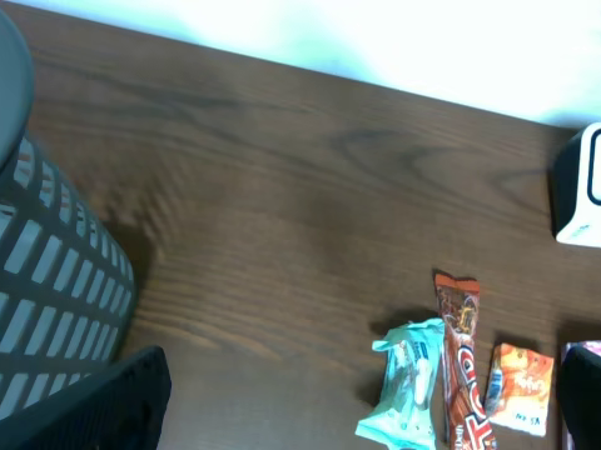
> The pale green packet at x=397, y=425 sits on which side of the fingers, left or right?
Right, as far as I can tell.
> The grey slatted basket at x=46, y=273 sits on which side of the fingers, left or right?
Left, as far as I can tell.
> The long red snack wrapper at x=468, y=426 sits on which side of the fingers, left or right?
Right, as far as I can tell.
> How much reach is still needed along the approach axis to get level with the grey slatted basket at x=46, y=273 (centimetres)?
That'd be 12.1 cm.
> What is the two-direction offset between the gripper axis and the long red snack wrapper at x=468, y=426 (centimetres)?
It's 9.7 cm to the right and 25.3 cm down in the gripper's frame.
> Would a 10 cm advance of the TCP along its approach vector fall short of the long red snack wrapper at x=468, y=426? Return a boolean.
True
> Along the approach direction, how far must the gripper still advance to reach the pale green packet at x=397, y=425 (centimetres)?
Still 16.7 cm.
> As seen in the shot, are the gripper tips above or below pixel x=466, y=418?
In the shot, the gripper tips are above pixel x=466, y=418.
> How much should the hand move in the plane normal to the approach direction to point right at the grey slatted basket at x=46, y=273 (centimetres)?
To line the gripper up with the grey slatted basket at x=46, y=273 in its own frame, it should move 17.7 cm to the left and 5.2 cm down.
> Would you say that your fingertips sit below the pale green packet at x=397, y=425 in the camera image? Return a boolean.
False.
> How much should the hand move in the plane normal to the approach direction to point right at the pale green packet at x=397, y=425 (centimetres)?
To center the pale green packet at x=397, y=425 on the tool axis, the gripper moves 3.1 cm to the right and 23.7 cm down.
